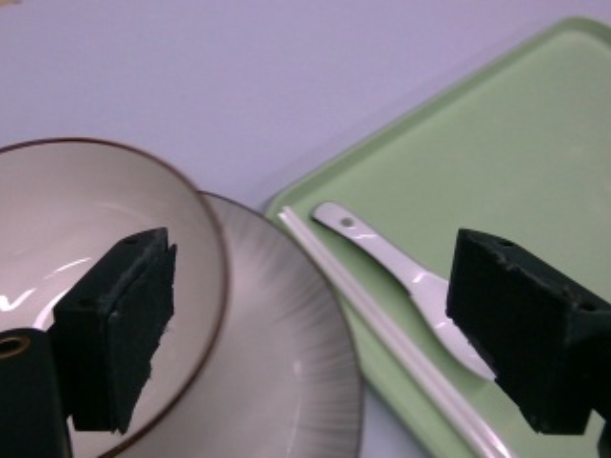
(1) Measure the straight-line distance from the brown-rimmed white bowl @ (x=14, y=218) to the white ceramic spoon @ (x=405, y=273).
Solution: 7.3 inches
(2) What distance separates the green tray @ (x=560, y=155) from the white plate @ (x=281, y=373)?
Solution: 9.9 inches
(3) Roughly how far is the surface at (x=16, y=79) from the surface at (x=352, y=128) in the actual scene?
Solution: 8.6 inches
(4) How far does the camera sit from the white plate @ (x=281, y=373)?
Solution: 7.4 inches
